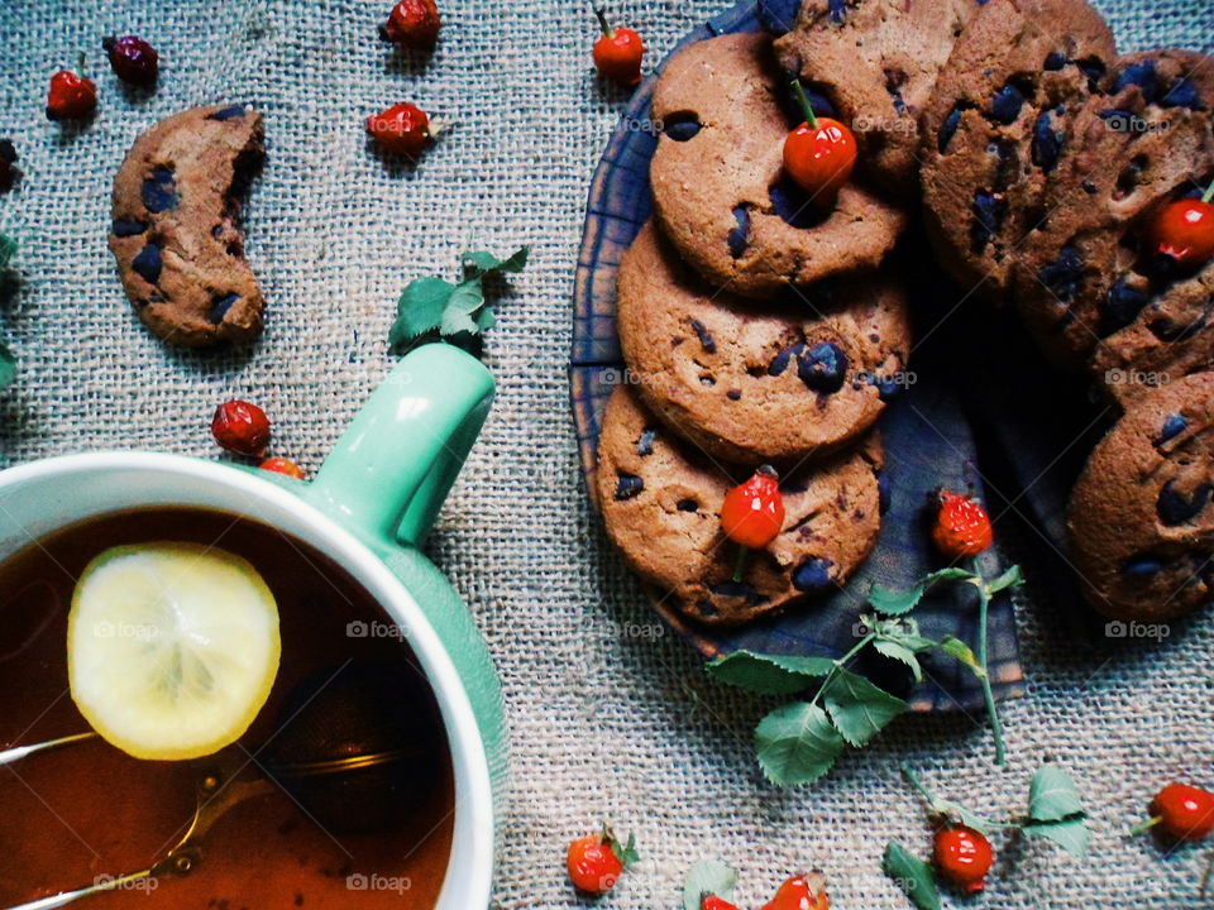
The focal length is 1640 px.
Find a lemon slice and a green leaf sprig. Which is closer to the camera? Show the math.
Lemon slice: at (171, 649), depth ≈ 30.2 cm
Green leaf sprig: at (846, 690), depth ≈ 38.3 cm
Depths: 30.2 < 38.3
Answer: lemon slice
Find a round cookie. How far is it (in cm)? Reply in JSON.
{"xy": [691, 532], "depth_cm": 37.6}
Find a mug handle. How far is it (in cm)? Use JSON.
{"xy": [407, 445], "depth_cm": 29.7}
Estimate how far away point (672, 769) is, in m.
0.405
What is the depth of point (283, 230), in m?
0.415
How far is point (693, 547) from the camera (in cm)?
37.6
